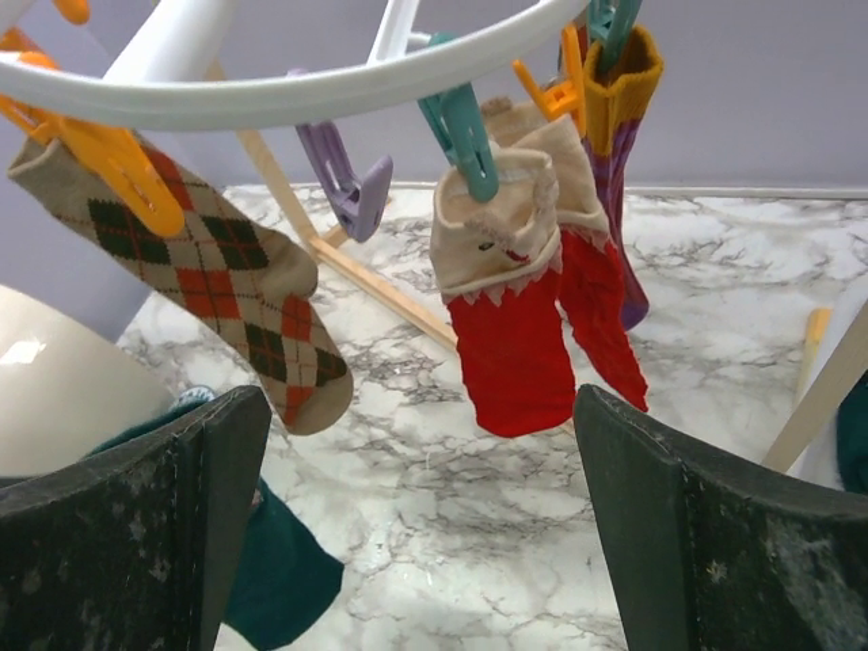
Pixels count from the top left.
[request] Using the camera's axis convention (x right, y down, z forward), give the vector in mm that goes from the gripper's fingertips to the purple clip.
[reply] -26, -70, 58
